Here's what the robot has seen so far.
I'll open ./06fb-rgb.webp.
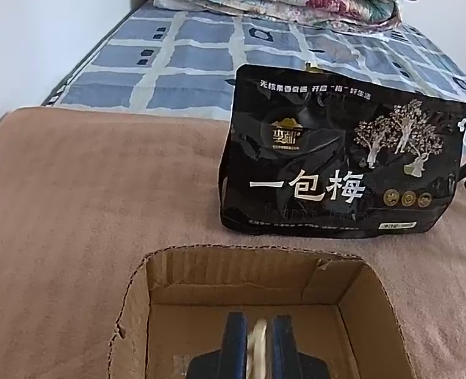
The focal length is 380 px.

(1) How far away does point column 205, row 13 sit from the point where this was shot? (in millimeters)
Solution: 947
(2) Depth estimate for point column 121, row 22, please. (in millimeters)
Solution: 883
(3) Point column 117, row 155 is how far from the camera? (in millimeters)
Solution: 415
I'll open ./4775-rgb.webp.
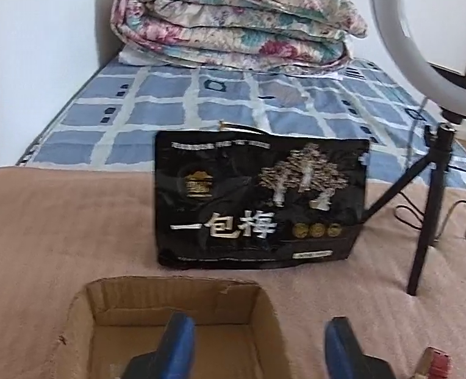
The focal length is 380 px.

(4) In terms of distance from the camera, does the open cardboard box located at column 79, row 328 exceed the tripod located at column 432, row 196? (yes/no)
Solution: no
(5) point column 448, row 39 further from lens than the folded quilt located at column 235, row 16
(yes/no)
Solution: yes
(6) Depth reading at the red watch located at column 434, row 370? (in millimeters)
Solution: 269
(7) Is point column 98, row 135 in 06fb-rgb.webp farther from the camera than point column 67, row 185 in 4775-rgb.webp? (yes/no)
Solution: no
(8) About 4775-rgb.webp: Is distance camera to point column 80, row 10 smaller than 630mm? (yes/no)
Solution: no
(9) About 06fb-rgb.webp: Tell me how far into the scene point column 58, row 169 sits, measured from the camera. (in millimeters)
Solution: 385
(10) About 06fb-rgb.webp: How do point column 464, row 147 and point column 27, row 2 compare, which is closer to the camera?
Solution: point column 27, row 2
